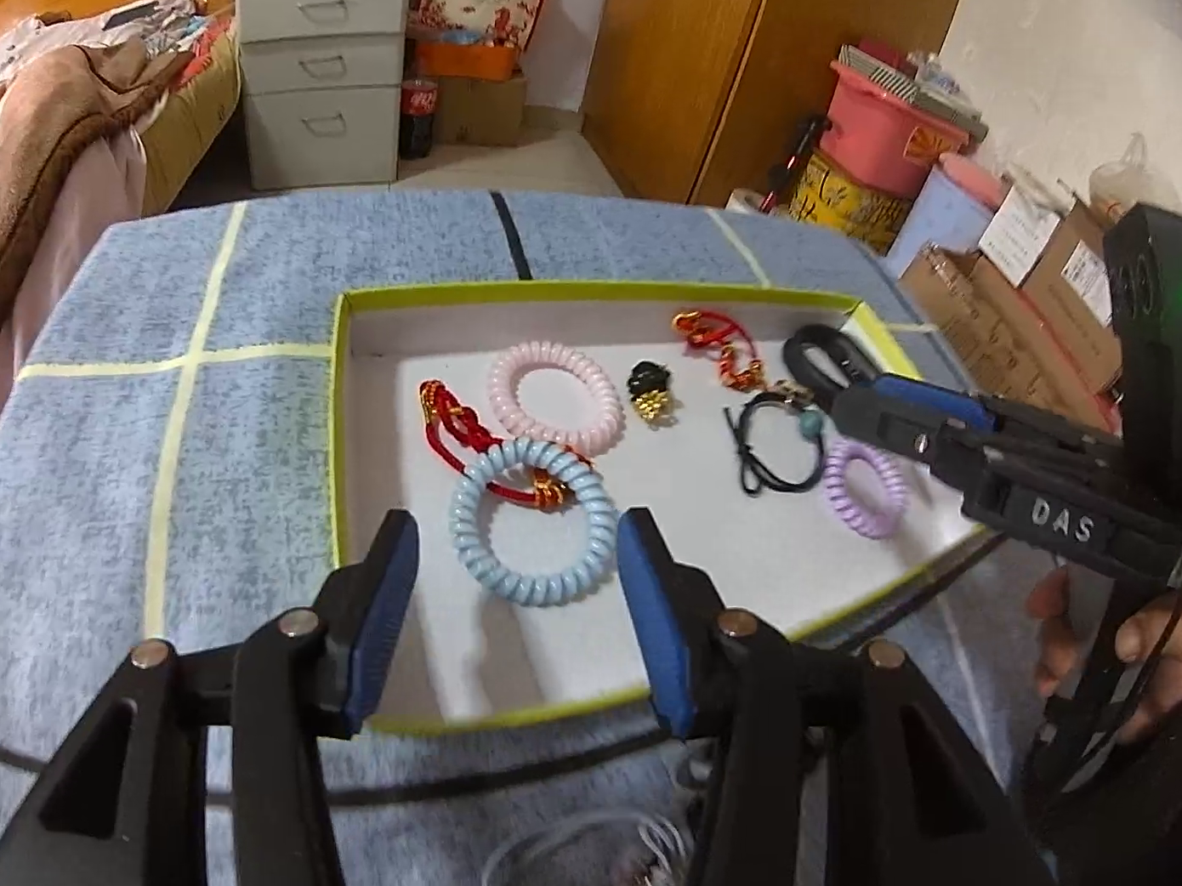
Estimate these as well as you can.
Query: To grasp the pale blue coil at pixel (538, 591), what opening width is needed?
Result: ~2.0 inches
Query: I'd like to know the distance between the blue grid-patterned cloth at pixel (150, 491) and the wardrobe at pixel (690, 81).
Result: ~46.7 inches
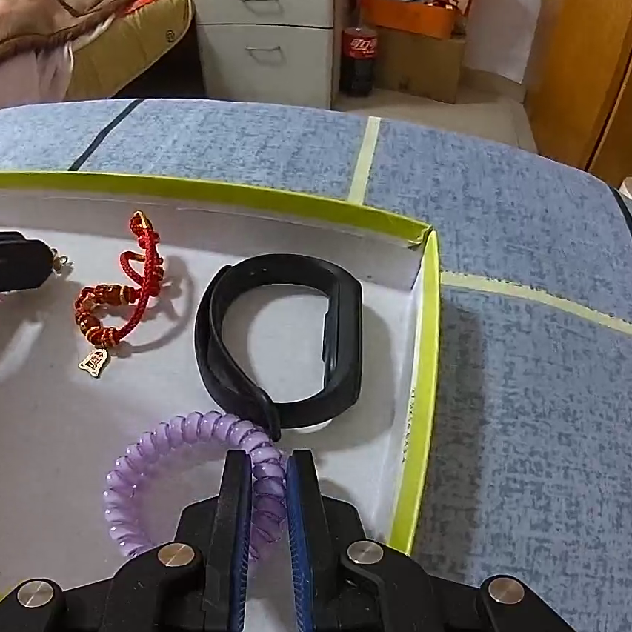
Query: To grasp the black wristband at pixel (224, 377), what opening width is needed?
Result: ~2.0 inches
